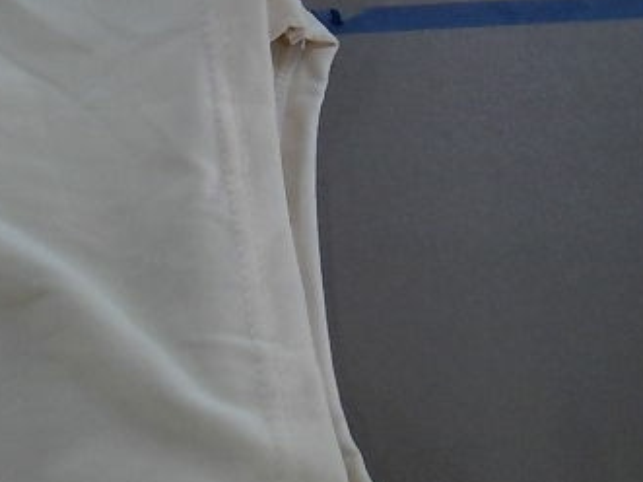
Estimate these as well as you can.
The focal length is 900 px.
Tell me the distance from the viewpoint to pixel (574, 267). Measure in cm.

27.2

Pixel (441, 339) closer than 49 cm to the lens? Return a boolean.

True

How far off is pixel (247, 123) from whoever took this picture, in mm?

283

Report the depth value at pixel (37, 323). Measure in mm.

263

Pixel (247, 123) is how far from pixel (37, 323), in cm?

8.9

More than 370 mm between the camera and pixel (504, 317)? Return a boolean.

False

